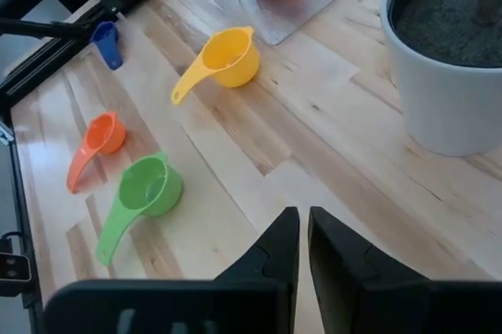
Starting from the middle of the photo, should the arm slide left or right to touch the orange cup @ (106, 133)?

left

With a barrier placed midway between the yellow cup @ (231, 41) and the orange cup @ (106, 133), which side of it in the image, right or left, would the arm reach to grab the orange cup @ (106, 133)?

left

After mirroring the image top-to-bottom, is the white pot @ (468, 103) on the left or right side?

right

